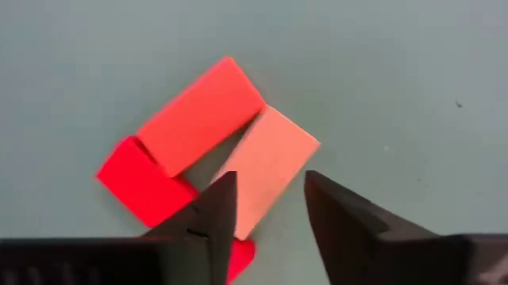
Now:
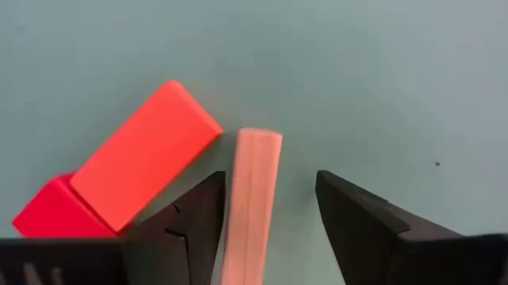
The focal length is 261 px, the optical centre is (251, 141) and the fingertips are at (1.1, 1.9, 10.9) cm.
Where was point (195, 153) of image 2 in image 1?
[243, 116]
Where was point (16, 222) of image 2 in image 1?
[100, 175]
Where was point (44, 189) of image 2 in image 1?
[120, 147]
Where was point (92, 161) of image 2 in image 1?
[157, 117]
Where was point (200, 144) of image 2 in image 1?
[247, 110]
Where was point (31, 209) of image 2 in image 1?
[110, 164]
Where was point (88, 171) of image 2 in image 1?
[153, 125]
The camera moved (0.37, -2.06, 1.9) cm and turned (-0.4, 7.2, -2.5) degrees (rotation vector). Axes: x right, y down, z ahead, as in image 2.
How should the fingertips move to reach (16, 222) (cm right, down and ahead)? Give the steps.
Same point in image 1: (100, 175)
Lens distortion: small
Corrected for the turn = (100, 175) rotated by (0.4, -7.2, 2.5) degrees = (51, 168)
Shift in y = 168 - 222 = -54 px
Pixels from centre = 168 - 141 = 27 px
Depth = (focal length × move down - pixels from centre × move ahead) / shift = (261 × (-2.06) - 27 × 1.9) / (-54) = (-537.66 - 51.3) / (-54) = -588.96 / (-54) = 10.9 cm
Right of the camera ≈ -10.0 cm
Down from the camera ≈ 3.4 cm
From the fingertips = (right, down, depth) - fingertips = (-10.0, 3.4, 10.9) - (1.1, 1.9, 10.9) = (-11.1, 1.5, 0.0) cm
Between the fingers? no
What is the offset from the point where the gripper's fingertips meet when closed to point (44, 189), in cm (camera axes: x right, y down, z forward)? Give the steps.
Same point in image 1: (120, 147)
Lens distortion: small
Corrected for the turn = (120, 147) rotated by (0.4, -7.2, 2.5) degrees = (76, 139)
Shift in y = 139 - 189 = -50 px
Pixels from centre = 139 - 141 = -2 px
Depth = (focal length × move down - pixels from centre × move ahead) / shift = (261 × (-2.06) - (-2) × 1.9) / (-50) = (-537.66 - (-3.8)) / (-50) = -533.86 / (-50) = 10.7 cm
Right of the camera = (x - centre x) × depth / focal length = (44 - 251) × 10.7 / 261 = -8.5 cm
Down from the camera = (y - centre y) × depth / focal length = (189 - 141) × 10.7 / 261 = 2.0 cm
From the fingertips = (right, down, depth) - fingertips = (-8.5, 2.0, 10.7) - (1.1, 1.9, 10.9) = (-9.6, 0.1, -0.2) cm
Between the fingers? no
